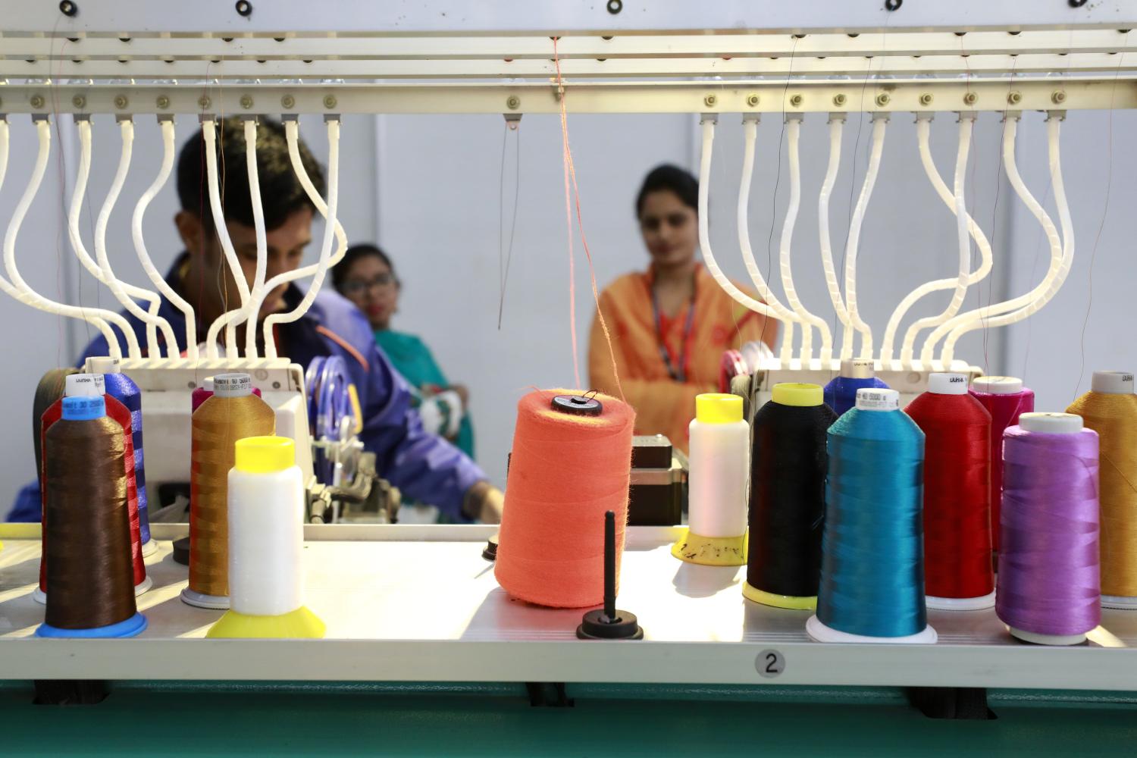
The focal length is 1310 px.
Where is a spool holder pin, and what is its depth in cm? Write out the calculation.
Position in the image: (609, 612)
Endpoints: (609, 510), (609, 639)
Size in pixels = 639 - 510 = 129 px
Actual size ~ 8.5 cm
Distance from the camera = focal length * actual size / size in pixels = 1310 * 8.5 / 129 = 86.3 cm
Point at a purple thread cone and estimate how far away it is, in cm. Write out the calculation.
Position in the image: (1050, 533)
Endpoints: (1050, 435), (1050, 633)
Size in pixels = 633 - 435 = 198 px
Actual size ~ 12.7 cm
Distance from the camera = focal length * actual size / size in pixels = 1310 * 12.7 / 198 = 84.0 cm
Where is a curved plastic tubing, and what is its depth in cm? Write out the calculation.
Position in the image: (944, 282)
Endpoints: (889, 361), (930, 120)
Size in pixels = sqrt((930 - 889)**2 + (361 - 120)**2) = 244 px
Actual size ~ 20.5 cm
Distance from the camera = focal length * actual size / size in pixels = 1310 * 20.5 / 244 = 110.1 cm
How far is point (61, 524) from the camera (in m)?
0.84
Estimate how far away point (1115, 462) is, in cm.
90.4
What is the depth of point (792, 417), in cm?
89.7
